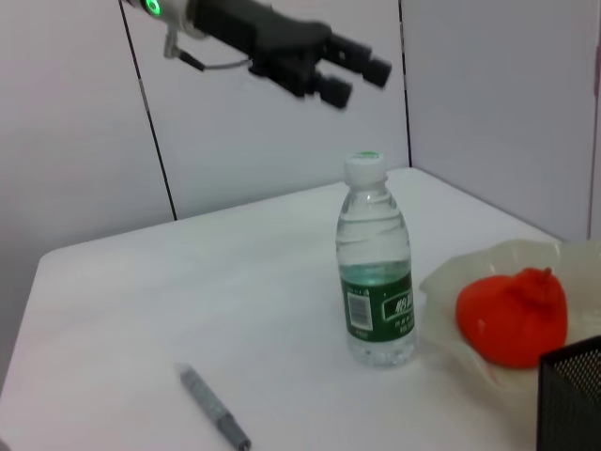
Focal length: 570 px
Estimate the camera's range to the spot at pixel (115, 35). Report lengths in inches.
29.9 inches

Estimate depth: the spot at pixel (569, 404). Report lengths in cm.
28.6 centimeters

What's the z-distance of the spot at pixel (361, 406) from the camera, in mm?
446 millimeters

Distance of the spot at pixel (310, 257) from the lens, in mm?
697 millimeters

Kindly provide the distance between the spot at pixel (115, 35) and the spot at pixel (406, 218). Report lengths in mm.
456 millimeters

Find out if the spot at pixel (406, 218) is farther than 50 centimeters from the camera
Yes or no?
Yes

